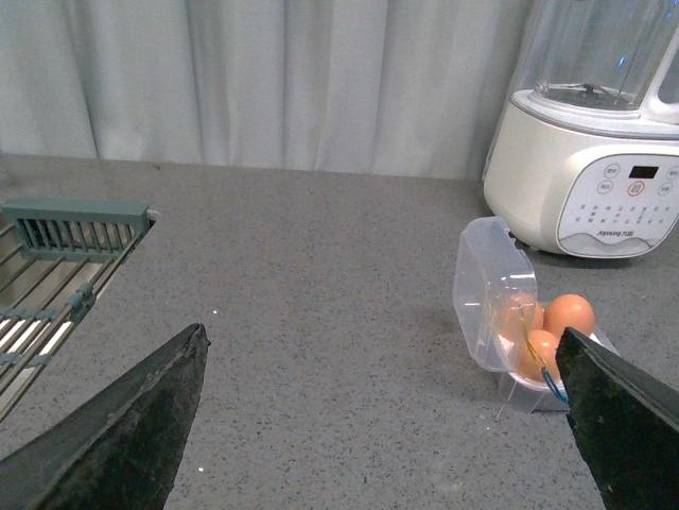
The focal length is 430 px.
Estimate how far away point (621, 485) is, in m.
0.079
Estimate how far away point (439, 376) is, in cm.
36.9
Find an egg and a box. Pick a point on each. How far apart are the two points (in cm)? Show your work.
Egg: at (569, 310), depth ≈ 36.9 cm
Box: at (503, 281), depth ≈ 29.8 cm
Offset in the image plane ≈ 9.1 cm
Depth offset = 36.9 - 29.8 = 7.1 cm
Straight-line distance = √(offset in the image plane² + depth offset²) = √(9.1² + 7.1²) = 11.5 cm
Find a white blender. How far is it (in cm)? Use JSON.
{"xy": [580, 180], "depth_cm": 46.3}
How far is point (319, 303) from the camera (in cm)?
44.5
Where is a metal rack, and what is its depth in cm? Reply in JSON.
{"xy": [65, 247], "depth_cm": 61.2}
